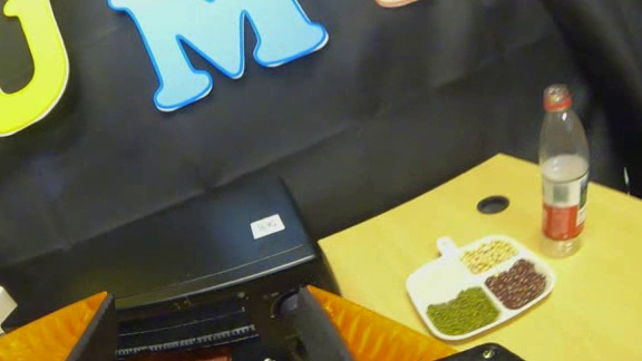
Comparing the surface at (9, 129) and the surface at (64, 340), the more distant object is the surface at (9, 129).
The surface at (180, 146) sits 561 mm from the camera.
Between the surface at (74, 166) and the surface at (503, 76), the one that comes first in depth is the surface at (74, 166).
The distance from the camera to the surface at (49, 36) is 456 mm.
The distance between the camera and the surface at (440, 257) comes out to 456 mm.
